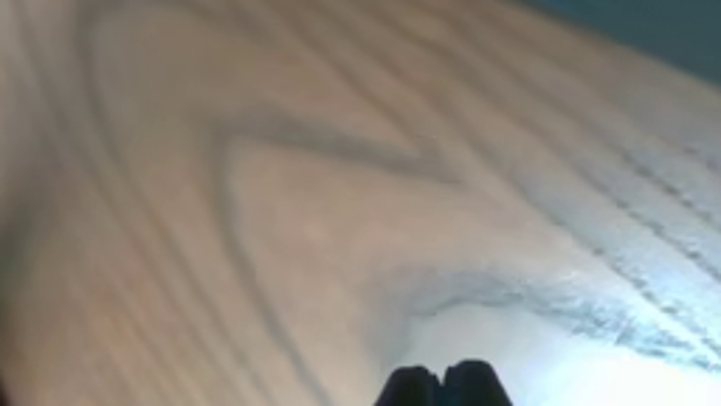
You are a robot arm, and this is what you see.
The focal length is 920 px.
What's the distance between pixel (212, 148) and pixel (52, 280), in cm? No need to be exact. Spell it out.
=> eleven centimetres
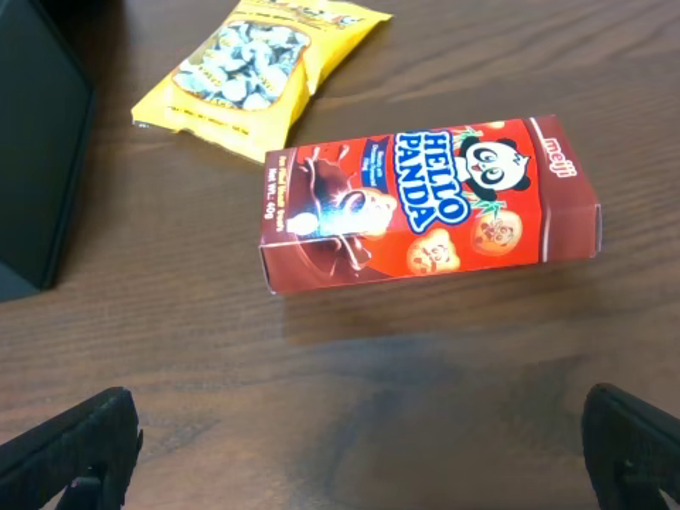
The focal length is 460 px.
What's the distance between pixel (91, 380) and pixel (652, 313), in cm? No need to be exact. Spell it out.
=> twenty-five centimetres
